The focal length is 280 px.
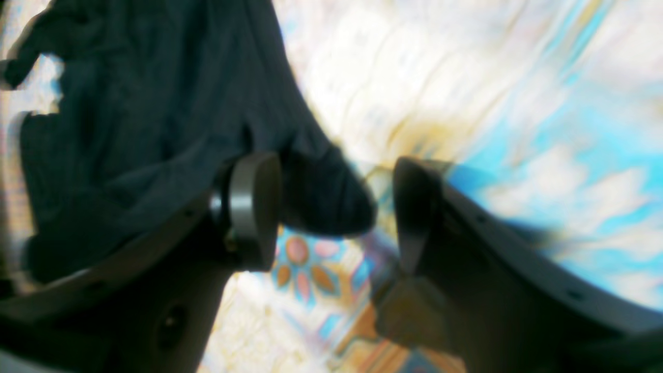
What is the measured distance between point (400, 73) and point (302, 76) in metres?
0.059

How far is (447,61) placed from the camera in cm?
12.6

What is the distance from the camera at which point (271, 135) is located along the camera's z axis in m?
0.157

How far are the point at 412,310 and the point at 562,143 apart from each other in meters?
0.096

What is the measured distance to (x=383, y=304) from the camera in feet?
0.483

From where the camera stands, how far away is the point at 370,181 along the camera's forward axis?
0.148 meters

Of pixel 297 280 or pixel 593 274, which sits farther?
pixel 297 280

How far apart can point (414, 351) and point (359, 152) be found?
10.3 cm

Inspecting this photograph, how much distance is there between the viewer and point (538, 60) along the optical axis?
0.110 metres

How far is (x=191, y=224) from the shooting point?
7.6 centimetres

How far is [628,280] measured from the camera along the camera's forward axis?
9.8 cm

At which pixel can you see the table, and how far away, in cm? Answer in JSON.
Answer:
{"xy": [465, 82], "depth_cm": 12.3}

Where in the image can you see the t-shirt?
[130, 130]

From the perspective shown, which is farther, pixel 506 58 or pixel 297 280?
pixel 297 280

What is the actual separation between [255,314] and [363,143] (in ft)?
0.460

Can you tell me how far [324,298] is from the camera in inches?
6.54

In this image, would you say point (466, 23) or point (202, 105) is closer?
point (466, 23)

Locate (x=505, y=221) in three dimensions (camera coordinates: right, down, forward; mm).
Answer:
(72, 14, 117)

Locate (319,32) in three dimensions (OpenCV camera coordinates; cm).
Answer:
(-0.6, -8.6, 15.7)
